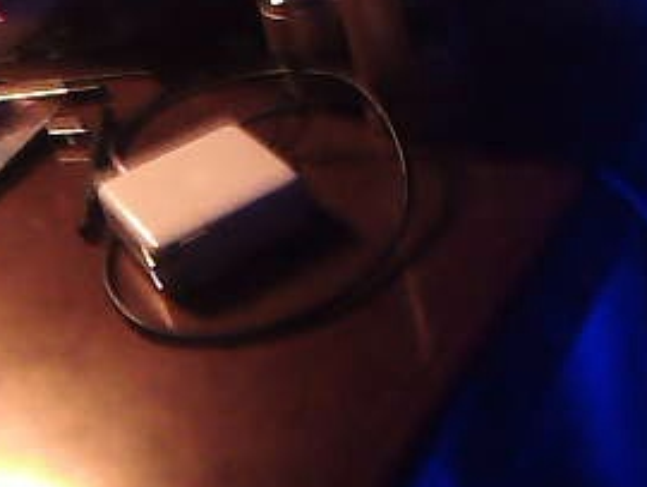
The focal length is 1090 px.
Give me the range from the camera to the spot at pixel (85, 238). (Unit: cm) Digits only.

55.6

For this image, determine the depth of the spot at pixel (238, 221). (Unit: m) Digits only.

0.493

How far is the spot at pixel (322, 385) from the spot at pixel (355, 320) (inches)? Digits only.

1.5

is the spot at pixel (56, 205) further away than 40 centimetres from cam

Yes

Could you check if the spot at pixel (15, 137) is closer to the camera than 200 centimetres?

Yes

